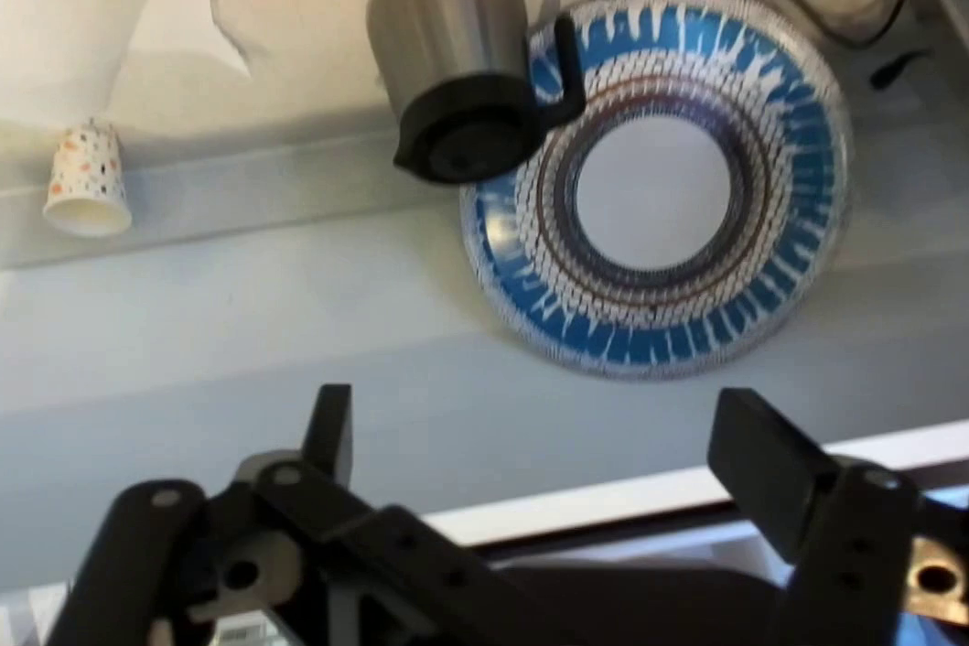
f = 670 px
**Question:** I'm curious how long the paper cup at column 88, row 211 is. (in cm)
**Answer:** 12.9 cm

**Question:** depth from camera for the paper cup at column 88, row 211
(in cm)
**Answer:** 83.2 cm

